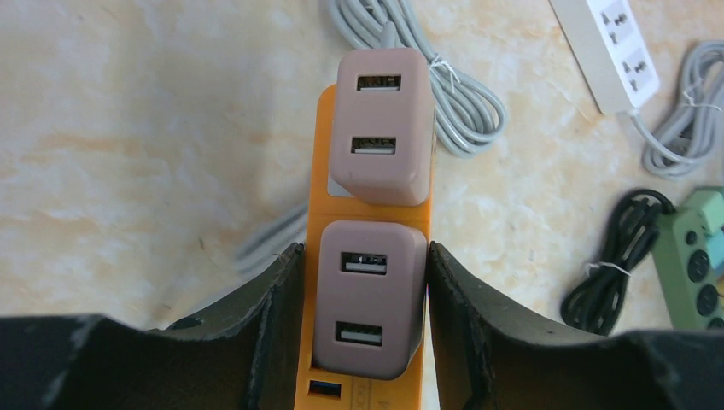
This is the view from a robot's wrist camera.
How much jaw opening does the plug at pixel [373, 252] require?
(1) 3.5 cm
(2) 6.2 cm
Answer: 1
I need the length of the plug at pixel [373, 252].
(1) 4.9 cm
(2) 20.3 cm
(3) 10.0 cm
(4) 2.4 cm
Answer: 1
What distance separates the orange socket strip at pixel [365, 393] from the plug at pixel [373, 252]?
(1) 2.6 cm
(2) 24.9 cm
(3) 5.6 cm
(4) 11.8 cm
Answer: 3
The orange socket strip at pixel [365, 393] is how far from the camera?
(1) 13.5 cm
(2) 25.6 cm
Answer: 1
